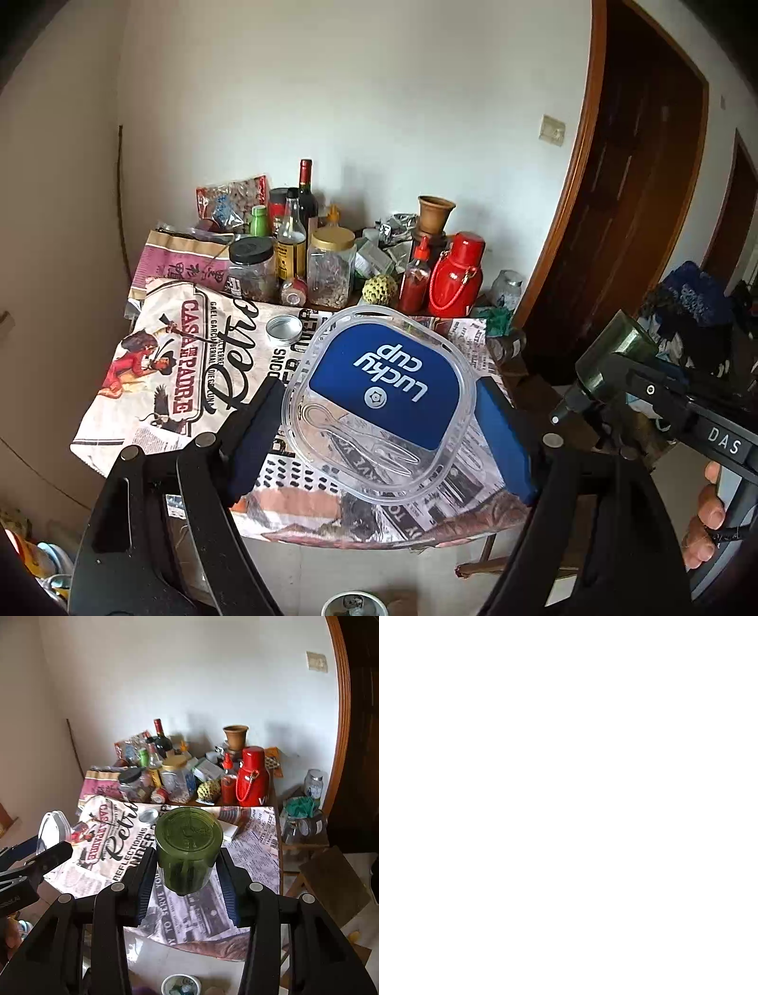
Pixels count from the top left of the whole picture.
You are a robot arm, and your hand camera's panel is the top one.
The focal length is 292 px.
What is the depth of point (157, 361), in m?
0.416
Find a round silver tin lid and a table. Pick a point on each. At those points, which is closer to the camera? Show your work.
Round silver tin lid: at (282, 328), depth ≈ 52.9 cm
Table: at (157, 426), depth ≈ 32.2 cm
Comparison: 32.2 < 52.9
Closer to the camera: table
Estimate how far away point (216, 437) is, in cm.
6.8
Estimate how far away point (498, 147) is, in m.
0.689
